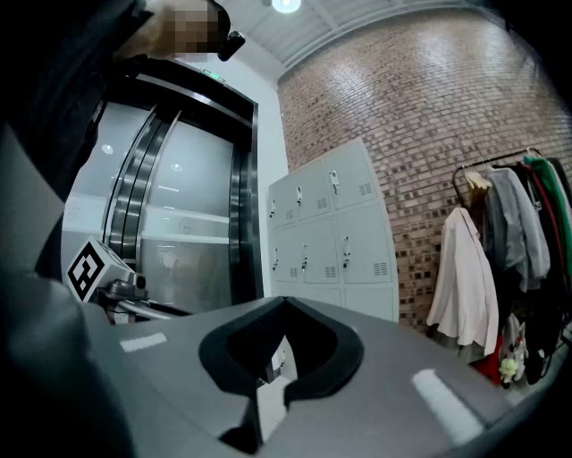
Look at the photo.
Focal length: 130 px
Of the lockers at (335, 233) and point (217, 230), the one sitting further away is point (217, 230).
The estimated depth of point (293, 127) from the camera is 177.3 centimeters.
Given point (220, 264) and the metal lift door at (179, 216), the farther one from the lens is point (220, 264).
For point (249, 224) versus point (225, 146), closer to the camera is point (249, 224).
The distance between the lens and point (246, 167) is 130.4 centimeters.
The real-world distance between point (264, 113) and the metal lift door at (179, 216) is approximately 186.5 centimeters.
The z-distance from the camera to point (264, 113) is 164.7 centimeters.
